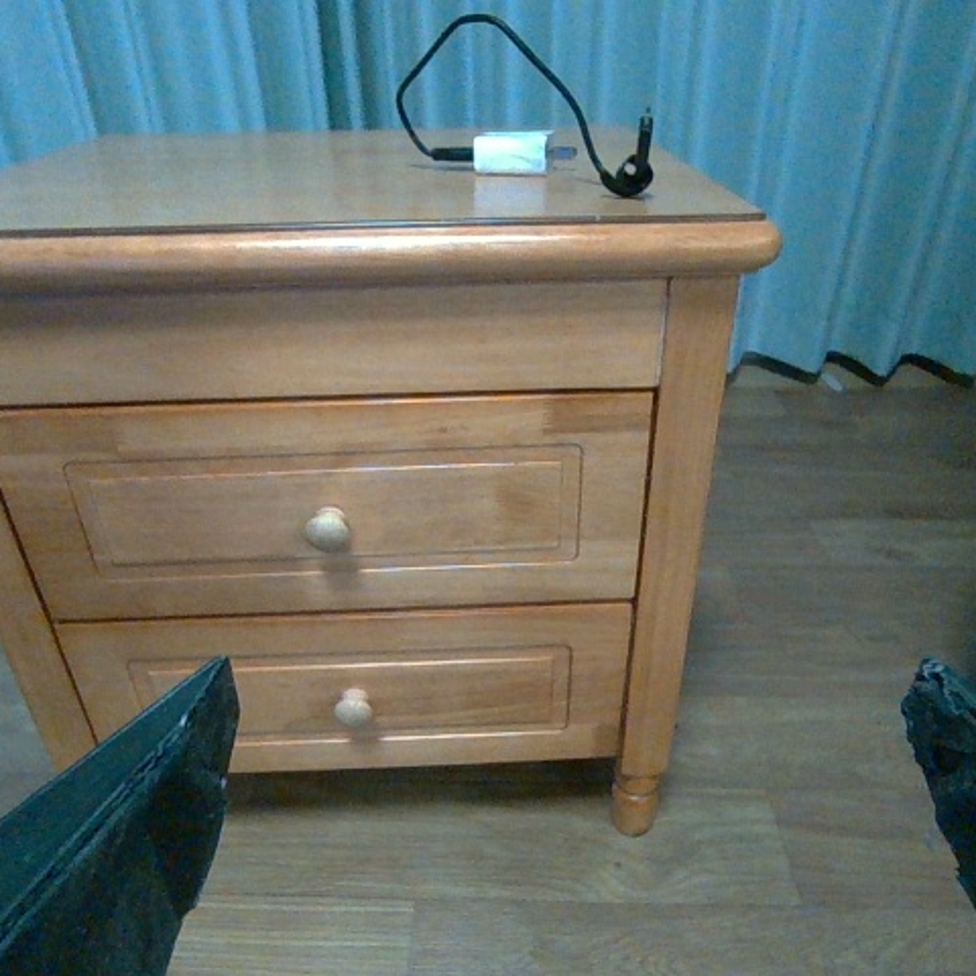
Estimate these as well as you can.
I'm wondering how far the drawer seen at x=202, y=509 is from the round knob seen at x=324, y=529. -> ~7.7 centimeters
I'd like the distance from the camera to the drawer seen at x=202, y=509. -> Depth: 48.5 centimeters.
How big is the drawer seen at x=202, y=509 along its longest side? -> Estimated 37.9 centimeters.
